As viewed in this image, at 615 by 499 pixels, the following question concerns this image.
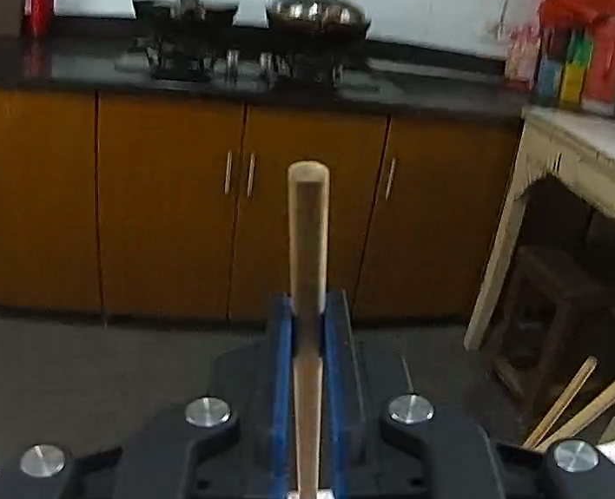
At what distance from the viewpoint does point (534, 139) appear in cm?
133.6

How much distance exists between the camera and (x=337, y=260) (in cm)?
156.4

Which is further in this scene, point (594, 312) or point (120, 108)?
point (594, 312)

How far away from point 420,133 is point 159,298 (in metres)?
0.886

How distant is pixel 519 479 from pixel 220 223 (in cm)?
139.0

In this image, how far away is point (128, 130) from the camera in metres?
1.257

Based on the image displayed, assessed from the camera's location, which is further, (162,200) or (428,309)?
(428,309)

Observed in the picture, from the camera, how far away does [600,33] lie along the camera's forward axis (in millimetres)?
1573

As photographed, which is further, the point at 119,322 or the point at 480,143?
the point at 119,322

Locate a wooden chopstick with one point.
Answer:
(307, 235)

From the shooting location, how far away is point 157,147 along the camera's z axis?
1294mm

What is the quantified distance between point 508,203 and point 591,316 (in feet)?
1.357

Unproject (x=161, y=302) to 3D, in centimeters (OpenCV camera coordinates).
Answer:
(-43.2, 16.3, 154.0)

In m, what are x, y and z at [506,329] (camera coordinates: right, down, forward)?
(0.580, 0.246, 1.480)

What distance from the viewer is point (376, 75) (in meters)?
1.606

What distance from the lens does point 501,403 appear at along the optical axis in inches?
57.42

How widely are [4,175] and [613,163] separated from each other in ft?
4.902

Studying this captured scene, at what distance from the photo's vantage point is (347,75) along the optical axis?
1.544 metres
